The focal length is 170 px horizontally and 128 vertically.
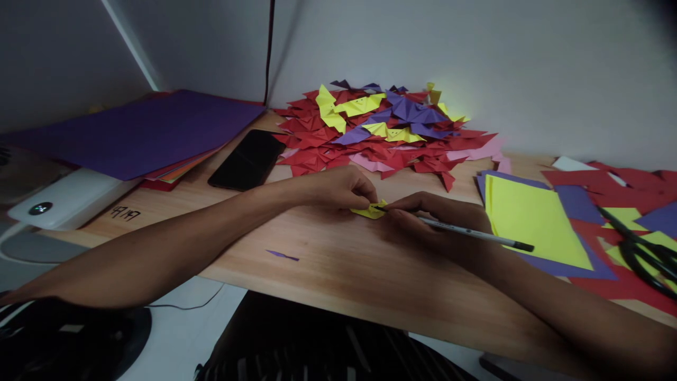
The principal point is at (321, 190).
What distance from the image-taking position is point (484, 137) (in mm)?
302

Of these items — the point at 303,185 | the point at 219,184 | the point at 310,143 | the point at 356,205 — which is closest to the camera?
the point at 303,185

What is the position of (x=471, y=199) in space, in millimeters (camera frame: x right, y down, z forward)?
(232, 19, 259)

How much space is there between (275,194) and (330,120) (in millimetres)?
206

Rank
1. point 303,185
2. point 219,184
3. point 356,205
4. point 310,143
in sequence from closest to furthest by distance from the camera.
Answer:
point 303,185 < point 356,205 < point 219,184 < point 310,143

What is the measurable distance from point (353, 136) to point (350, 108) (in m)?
0.06

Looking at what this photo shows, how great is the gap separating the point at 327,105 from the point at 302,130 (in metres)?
0.07

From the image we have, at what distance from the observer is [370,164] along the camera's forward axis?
28.3 cm

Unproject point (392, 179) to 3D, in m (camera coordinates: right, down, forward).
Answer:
(0.119, -0.025, 0.280)

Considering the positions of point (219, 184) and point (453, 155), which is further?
point (453, 155)

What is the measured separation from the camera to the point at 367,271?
194mm

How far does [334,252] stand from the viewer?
0.20m

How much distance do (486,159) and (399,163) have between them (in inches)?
7.08

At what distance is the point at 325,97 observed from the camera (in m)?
0.28

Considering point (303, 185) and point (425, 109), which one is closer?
point (303, 185)

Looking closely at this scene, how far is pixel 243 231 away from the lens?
18.1 centimetres

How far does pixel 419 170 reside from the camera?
278mm

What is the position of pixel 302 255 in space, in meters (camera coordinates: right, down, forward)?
(-0.023, 0.103, 0.200)

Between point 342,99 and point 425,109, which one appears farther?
point 342,99

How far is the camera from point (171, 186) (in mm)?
243

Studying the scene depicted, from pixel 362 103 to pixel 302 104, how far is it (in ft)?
0.40

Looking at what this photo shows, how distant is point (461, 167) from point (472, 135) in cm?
8.1

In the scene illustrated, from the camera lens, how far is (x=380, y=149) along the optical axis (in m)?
0.28
